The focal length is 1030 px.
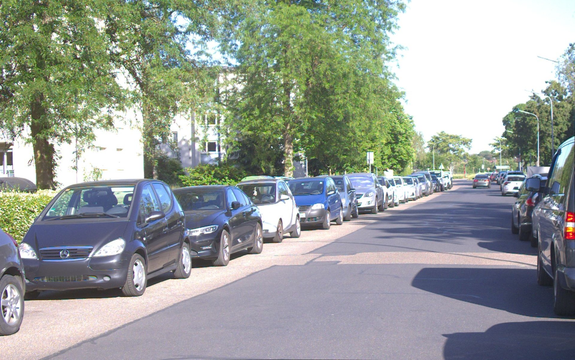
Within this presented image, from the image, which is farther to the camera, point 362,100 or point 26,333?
point 362,100

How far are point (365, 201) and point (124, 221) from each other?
23683 mm

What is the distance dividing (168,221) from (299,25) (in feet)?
168

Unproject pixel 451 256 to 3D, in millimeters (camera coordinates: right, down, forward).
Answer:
(3007, 1448, 18643)

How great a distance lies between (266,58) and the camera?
69035 mm

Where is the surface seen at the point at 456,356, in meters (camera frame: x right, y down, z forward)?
(1.44, 1.51, 8.68)

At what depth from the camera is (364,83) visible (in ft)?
208

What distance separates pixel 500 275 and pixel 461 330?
572cm

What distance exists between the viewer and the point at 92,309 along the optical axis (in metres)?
12.4

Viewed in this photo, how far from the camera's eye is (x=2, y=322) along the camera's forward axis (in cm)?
1005

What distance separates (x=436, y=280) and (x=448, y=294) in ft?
5.19

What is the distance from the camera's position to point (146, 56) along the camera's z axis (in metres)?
31.0

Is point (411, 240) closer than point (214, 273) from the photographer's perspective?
No

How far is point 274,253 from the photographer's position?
824 inches

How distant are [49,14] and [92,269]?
1457 centimetres

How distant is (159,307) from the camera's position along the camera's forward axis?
12370 mm

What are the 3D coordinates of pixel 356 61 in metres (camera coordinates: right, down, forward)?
(4.40, -7.07, 63.73)

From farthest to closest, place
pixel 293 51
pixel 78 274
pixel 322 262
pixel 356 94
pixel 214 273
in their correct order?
pixel 293 51 > pixel 356 94 > pixel 322 262 > pixel 214 273 > pixel 78 274

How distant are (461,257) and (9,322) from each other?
10463mm

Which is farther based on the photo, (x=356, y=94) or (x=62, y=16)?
(x=356, y=94)

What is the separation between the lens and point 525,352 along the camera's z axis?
891cm

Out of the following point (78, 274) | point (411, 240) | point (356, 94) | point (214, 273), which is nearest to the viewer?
point (78, 274)

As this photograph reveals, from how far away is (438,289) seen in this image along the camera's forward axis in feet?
44.3
